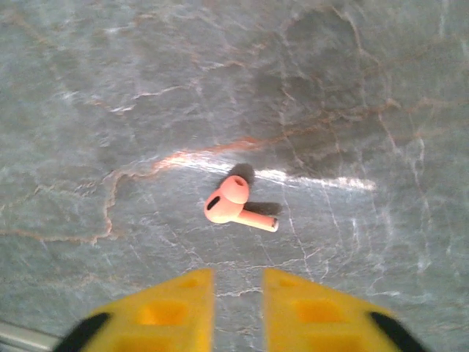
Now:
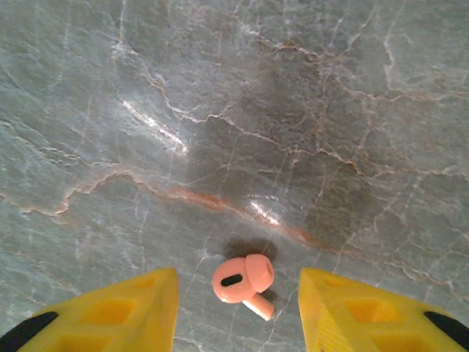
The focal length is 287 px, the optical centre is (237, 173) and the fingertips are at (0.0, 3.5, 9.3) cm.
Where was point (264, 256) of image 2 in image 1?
[234, 175]
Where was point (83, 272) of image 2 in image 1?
[151, 269]
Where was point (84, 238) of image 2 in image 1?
[133, 241]
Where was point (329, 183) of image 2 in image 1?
[232, 88]
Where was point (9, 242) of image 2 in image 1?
[100, 272]
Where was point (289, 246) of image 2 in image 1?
[248, 157]
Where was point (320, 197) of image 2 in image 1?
[235, 103]
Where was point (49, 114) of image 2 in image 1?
[65, 164]
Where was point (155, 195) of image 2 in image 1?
[146, 177]
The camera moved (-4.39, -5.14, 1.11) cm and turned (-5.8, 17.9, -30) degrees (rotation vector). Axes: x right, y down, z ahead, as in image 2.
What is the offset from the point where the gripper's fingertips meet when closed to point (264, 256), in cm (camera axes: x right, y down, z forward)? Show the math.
In image 1: (234, 175)
Lens distortion: small
With the camera's turn undone = (234, 175) rotated by (5.8, -17.9, 30) degrees = (152, 120)
Parallax in y = 120 - 256 = -136 px
Pixels from centre = 120 - 173 = -53 px
Depth = (focal length * move down - pixels from centre * move ahead) / parallax = (287 * (-5.14) - (-53) * 1.11) / (-136) = (-1475.18 - (-58.83)) / (-136) = -1416.35 / (-136) = 10.4 cm
Right of the camera = (x - centre x) * depth / focal length = (264 - 237) * 10.4 / 287 = 1.0 cm
Down from the camera = (y - centre y) * depth / focal length = (256 - 173) * 10.4 / 287 = 3.0 cm
Offset = (right, down, depth) - fingertips = (1.0, 3.0, 10.4) - (0.0, 3.5, 9.3) = (1.0, -0.5, 1.1) cm
Would the fingertips close on that exact spot? maybe
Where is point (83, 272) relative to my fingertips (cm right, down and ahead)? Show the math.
In image 1: (151, 269)
Lens distortion: small
With the camera's turn undone = (151, 269) rotated by (5.8, -17.9, 30) degrees = (9, 164)
Parallax in y = 164 - 272 = -108 px
Pixels from centre = 164 - 173 = -9 px
Depth = (focal length * move down - pixels from centre * move ahead) / parallax = (287 * (-5.14) - (-9) * 1.11) / (-108) = (-1475.18 - (-9.99)) / (-108) = -1465.19 / (-108) = 13.6 cm
Right of the camera = (x - centre x) * depth / focal length = (83 - 237) * 13.6 / 287 = -7.3 cm
Down from the camera = (y - centre y) * depth / focal length = (272 - 173) * 13.6 / 287 = 4.7 cm
Offset = (right, down, depth) - fingertips = (-7.3, 4.7, 13.6) - (0.0, 3.5, 9.3) = (-7.3, 1.2, 4.3) cm
Would the fingertips close on that exact spot? no
